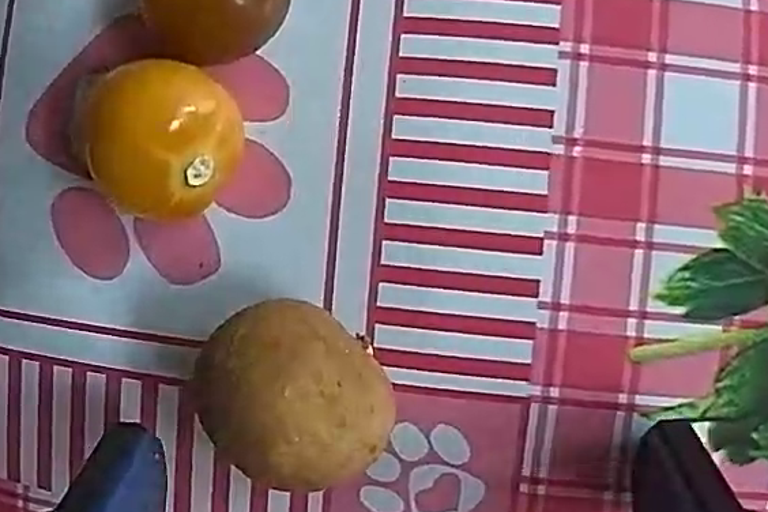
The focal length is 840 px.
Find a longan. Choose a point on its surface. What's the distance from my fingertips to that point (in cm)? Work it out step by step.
Where the fingertips would meet: at (403, 454), depth ≈ 12.9 cm
Longan: at (294, 394), depth ≈ 10.6 cm
Ahead = object depth − fingertip depth = 10.6 − 12.9 = -2.3 cm
Right of the fingertips ≈ -1.4 cm
Down from the fingertips ≈ -1.5 cm
Total distance = √(ahead² + right² + down²) = √((-2.3)² + (-1.4)² + (-1.5)²) = 3.1 cm
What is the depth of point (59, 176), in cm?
13.5
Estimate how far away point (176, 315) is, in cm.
13.2
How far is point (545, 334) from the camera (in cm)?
12.5
